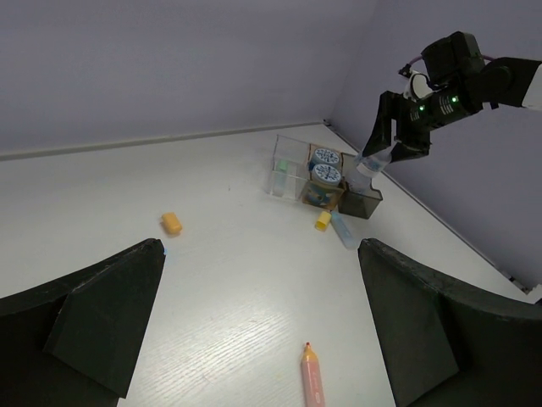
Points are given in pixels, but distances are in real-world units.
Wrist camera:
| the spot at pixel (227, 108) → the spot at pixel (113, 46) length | 30 cm |
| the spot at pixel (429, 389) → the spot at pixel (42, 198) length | 63 cm |
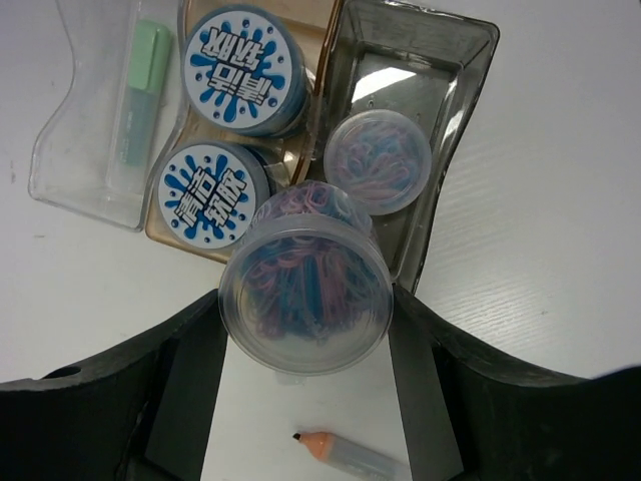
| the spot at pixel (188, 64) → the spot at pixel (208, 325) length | 15 cm |
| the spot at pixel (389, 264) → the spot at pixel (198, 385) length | 20 cm |
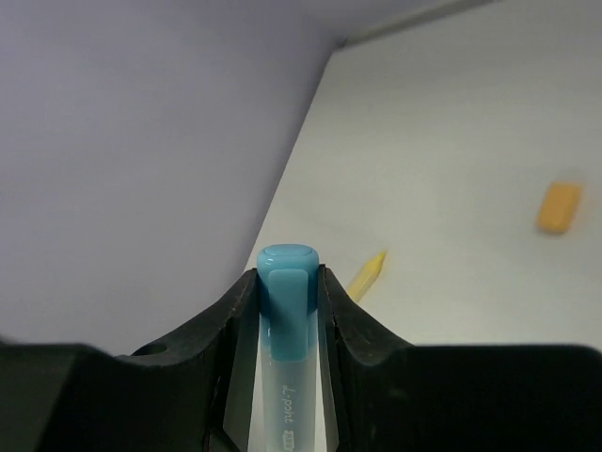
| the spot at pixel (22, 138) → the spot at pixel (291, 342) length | 57 cm |
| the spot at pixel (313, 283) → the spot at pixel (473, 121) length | 36 cm |
